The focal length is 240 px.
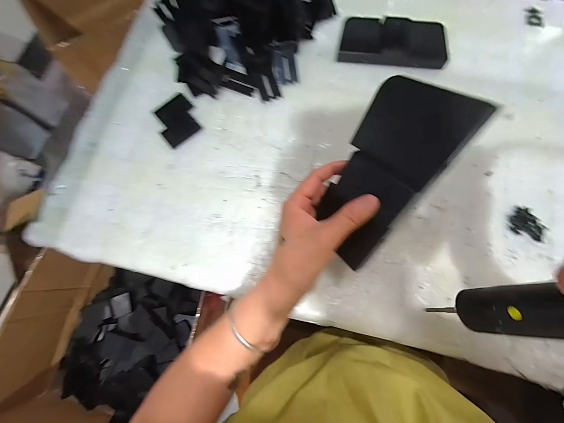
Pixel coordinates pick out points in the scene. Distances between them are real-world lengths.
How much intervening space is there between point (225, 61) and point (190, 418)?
1.469 feet

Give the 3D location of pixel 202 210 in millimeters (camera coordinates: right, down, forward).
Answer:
(-110, -1, 329)

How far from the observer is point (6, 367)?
618 millimetres

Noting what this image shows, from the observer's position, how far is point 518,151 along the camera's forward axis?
33.9cm

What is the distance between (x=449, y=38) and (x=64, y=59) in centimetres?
120.0

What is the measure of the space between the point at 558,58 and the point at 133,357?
1246 mm

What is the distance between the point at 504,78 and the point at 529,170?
0.482 ft

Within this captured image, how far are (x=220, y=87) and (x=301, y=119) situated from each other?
13.5cm

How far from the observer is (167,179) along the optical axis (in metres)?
0.343

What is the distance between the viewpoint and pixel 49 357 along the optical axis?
764mm

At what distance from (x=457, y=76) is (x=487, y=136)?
0.333 feet

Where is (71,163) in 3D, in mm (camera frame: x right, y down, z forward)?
(-309, -71, 351)

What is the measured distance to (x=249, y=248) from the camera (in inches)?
12.48

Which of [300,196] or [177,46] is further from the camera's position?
[177,46]

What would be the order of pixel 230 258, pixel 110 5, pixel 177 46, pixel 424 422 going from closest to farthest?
pixel 424 422 < pixel 230 258 < pixel 177 46 < pixel 110 5

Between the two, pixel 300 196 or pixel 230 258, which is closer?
pixel 300 196

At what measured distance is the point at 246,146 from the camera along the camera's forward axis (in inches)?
13.91

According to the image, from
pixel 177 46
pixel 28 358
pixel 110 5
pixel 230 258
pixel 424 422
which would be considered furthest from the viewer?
pixel 110 5

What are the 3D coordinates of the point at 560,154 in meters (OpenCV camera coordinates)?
(0.391, -0.081, 0.337)

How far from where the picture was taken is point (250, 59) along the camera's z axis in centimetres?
37.0

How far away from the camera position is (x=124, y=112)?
36.4cm

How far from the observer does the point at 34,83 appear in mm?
1128

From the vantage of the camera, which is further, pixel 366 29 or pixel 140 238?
pixel 366 29
